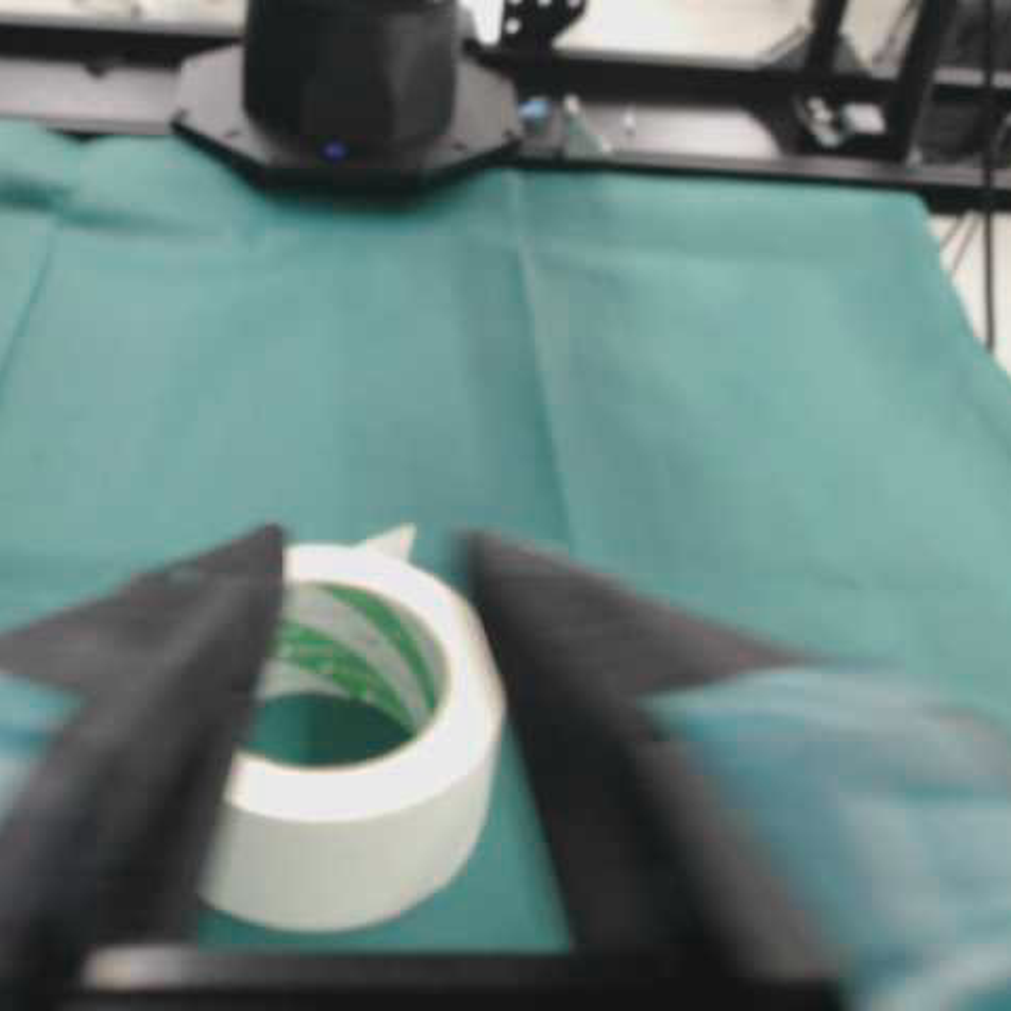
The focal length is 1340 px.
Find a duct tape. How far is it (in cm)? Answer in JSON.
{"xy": [335, 847], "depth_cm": 33.5}
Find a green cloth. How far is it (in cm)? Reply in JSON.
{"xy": [13, 363], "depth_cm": 56.3}
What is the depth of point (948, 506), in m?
0.518
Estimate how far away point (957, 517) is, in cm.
51.3
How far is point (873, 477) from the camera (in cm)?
53.1
